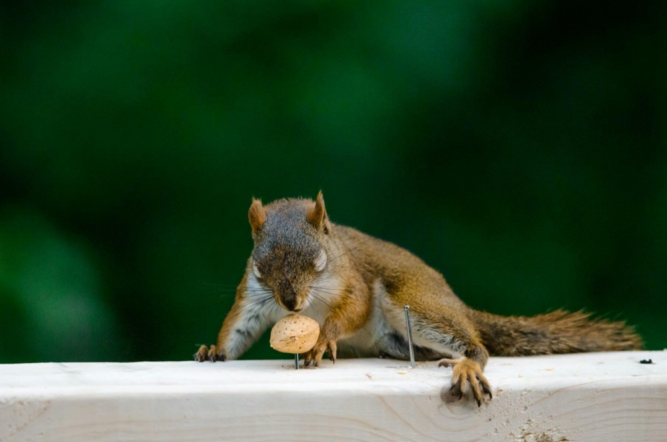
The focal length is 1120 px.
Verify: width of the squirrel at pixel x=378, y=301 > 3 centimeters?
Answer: yes
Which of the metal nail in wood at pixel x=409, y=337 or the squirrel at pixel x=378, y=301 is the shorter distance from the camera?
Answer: the metal nail in wood
